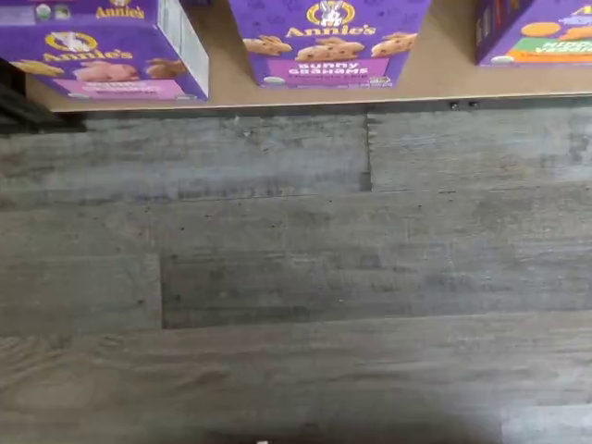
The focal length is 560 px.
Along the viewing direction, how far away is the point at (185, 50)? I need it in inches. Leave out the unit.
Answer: 17.9
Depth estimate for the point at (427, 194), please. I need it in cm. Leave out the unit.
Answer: 62.4
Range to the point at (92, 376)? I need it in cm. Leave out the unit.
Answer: 62.2
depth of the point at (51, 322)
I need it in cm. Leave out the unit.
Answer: 62.7
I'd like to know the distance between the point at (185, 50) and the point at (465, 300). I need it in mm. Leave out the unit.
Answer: 387
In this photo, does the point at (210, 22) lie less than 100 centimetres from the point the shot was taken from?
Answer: Yes
